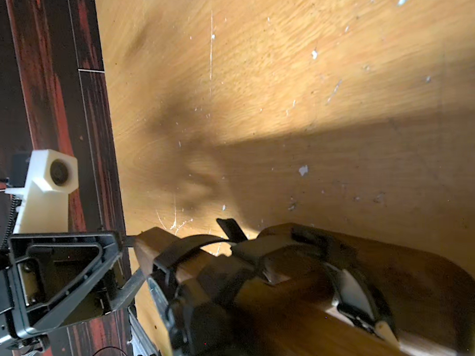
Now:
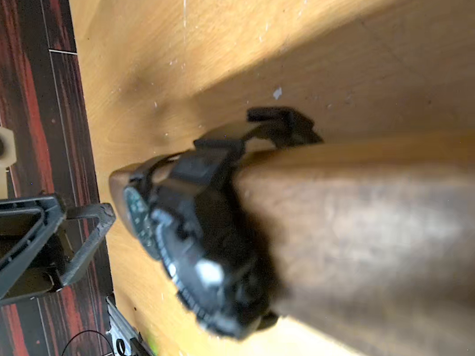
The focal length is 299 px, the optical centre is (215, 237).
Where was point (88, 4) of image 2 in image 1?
[116, 31]
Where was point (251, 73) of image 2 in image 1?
[277, 143]
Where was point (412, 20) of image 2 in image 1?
[450, 140]
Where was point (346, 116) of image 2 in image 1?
[375, 214]
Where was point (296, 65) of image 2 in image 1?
[323, 148]
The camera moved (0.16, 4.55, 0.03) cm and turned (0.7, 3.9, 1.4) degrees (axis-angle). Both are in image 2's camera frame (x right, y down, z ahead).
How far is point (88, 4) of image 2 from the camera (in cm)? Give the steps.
In image 1: (116, 31)
Lens distortion: small, but non-square pixels can throw off triangulation
Estimated depth ≈ 47.9 cm
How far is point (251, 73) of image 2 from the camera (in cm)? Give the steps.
In image 1: (277, 143)
Lens distortion: small, but non-square pixels can throw off triangulation
Estimated depth ≈ 19.9 cm
